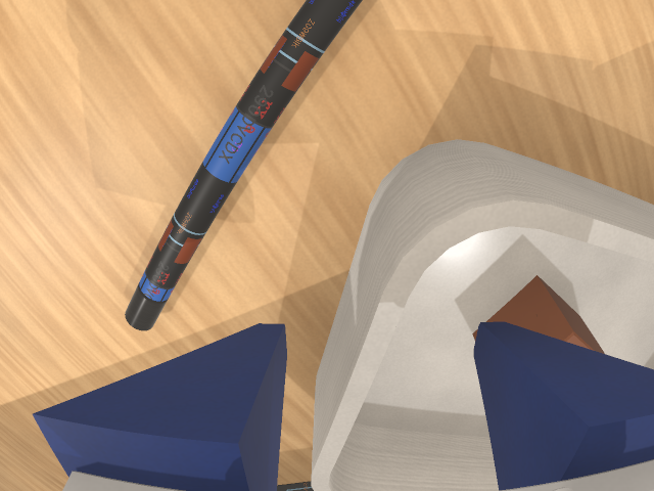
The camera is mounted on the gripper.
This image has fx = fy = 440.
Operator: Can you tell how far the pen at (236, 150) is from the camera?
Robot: Roughly 9.5 centimeters.
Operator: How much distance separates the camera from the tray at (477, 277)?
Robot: Roughly 11.9 centimeters.
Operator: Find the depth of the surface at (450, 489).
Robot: Roughly 13.1 centimeters.
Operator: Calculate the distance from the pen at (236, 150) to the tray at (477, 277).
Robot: Roughly 7.3 centimeters.
